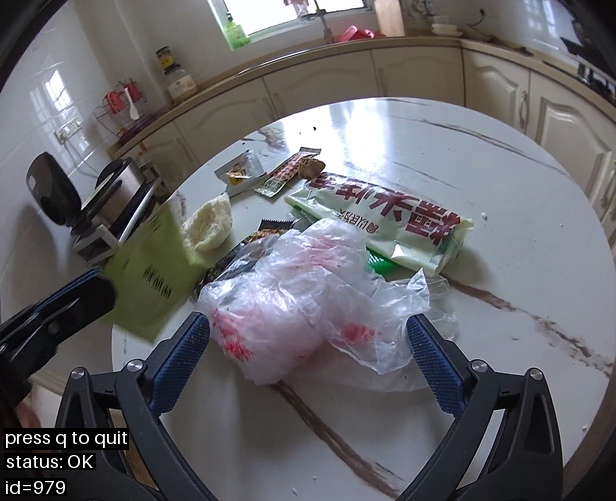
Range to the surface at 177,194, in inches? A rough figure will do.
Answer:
13 inches
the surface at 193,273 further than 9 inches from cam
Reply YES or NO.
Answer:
NO
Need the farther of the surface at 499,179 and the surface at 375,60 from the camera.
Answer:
the surface at 375,60
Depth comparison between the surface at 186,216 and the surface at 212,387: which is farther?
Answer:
the surface at 186,216
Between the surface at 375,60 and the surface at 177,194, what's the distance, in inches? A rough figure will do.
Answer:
33 inches
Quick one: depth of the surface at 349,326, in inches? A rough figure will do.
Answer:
4 inches
